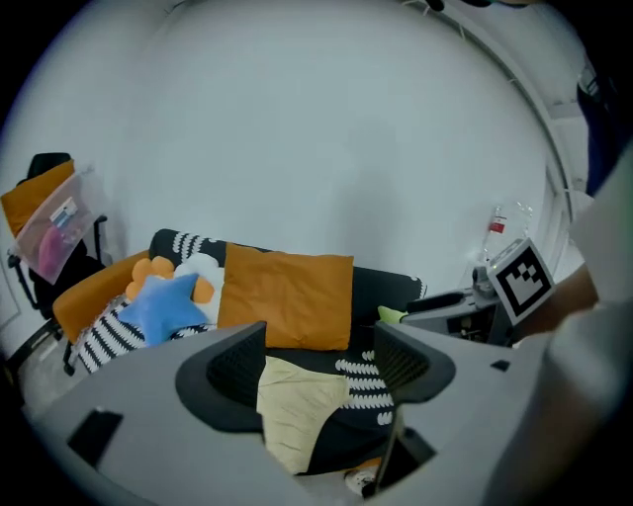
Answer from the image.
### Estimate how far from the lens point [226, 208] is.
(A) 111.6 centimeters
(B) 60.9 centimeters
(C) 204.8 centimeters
(B) 60.9 centimeters

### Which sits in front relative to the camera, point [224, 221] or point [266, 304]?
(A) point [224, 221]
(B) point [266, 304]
(B) point [266, 304]

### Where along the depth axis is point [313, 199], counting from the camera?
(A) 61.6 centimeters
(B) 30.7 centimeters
(A) 61.6 centimeters

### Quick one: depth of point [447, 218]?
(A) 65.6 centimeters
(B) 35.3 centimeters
(A) 65.6 centimeters

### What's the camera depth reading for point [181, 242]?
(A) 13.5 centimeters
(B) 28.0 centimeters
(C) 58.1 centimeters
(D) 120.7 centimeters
(C) 58.1 centimeters

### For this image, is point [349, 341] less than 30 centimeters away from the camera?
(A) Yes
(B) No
(B) No

